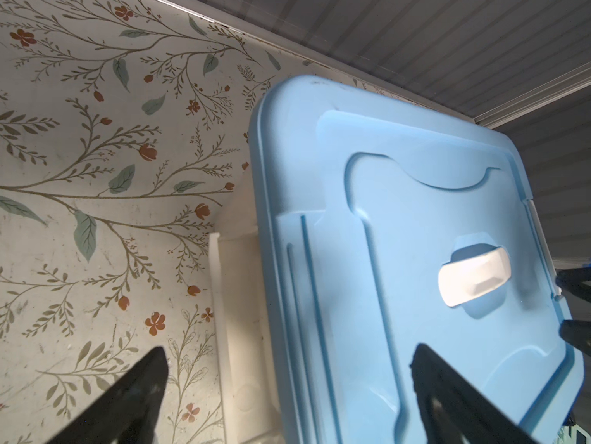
What's the sideways correction so the jaws line up with the pale blue plastic box lid at (387, 184)? -> Right: 6.1 centimetres
What lateral offset do the fingertips have to make up to be aligned with the white oblong handle at (470, 278)? -> Right: 12.8 centimetres
Along the approach direction, how far must the gripper still advance to reach the white oblong handle at (470, 278)? -> 8.0 centimetres
